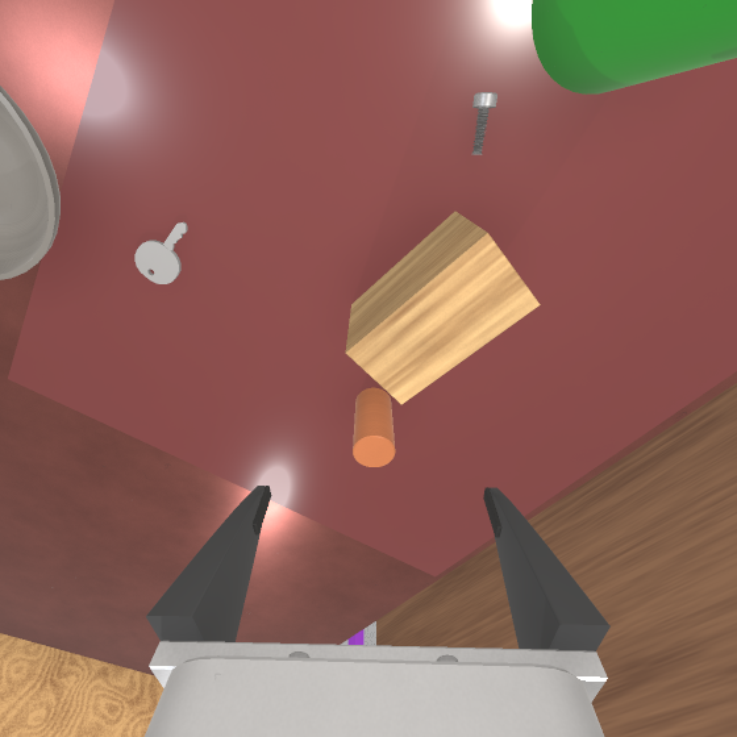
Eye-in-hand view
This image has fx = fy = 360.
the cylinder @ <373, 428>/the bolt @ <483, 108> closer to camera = the bolt
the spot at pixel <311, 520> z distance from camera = 35.8 centimetres
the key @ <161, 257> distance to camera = 22.7 centimetres
